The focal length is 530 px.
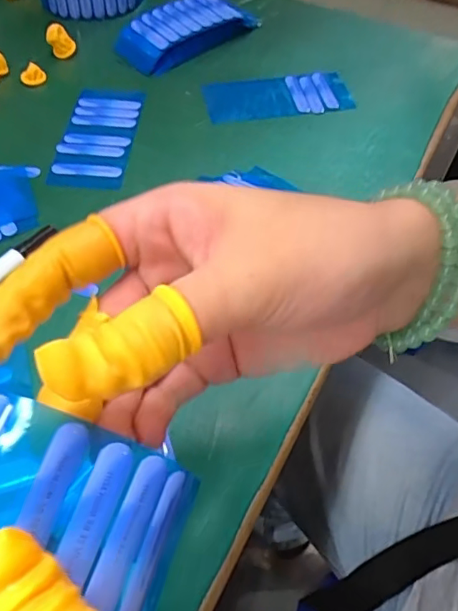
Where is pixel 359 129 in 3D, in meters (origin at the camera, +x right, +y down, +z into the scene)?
(0.105, -0.141, 0.438)

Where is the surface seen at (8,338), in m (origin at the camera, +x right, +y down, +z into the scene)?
(-0.064, 0.010, 0.152)

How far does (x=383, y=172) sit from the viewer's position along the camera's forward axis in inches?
16.13

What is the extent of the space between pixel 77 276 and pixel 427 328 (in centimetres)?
13.3

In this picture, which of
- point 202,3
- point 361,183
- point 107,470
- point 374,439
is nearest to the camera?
point 107,470

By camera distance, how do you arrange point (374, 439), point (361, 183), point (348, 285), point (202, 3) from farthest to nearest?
1. point (202, 3)
2. point (374, 439)
3. point (361, 183)
4. point (348, 285)

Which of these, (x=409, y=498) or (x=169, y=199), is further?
(x=409, y=498)

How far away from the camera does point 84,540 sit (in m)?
0.133

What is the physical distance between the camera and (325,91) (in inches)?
17.99

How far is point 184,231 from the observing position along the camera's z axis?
6.66 inches

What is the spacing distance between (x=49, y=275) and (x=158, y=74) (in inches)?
14.42

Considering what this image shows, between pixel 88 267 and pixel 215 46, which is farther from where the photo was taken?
pixel 215 46

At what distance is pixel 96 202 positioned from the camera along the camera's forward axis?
370 mm

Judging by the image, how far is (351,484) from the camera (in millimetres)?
465

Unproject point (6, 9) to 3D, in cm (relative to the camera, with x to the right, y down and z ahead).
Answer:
(-22.9, -30.4, 54.5)

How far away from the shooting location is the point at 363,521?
456 millimetres

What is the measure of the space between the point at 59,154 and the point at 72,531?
328mm

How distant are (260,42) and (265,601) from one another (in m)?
0.835

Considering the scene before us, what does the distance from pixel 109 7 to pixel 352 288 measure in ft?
1.573

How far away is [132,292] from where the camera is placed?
0.588 feet

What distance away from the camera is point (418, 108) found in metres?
0.460

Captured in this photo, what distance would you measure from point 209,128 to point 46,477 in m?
0.350

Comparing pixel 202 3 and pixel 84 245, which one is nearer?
pixel 84 245
